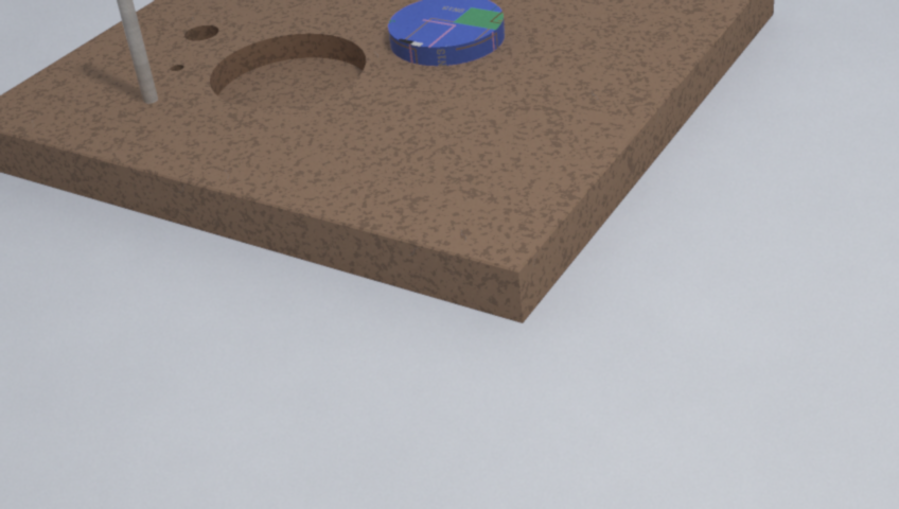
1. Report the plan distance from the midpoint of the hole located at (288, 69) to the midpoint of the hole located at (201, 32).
Roughly 47 mm.
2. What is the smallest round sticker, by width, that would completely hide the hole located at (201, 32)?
Roughly 12 mm.
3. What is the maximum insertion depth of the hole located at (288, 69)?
Roughly 9 mm.
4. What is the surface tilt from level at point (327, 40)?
Roughly 89°.
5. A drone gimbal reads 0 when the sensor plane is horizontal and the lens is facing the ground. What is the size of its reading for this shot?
Roughly 55°.
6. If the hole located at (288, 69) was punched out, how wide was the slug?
Roughly 50 mm.
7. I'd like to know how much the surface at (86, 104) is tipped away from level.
Roughly 0°.
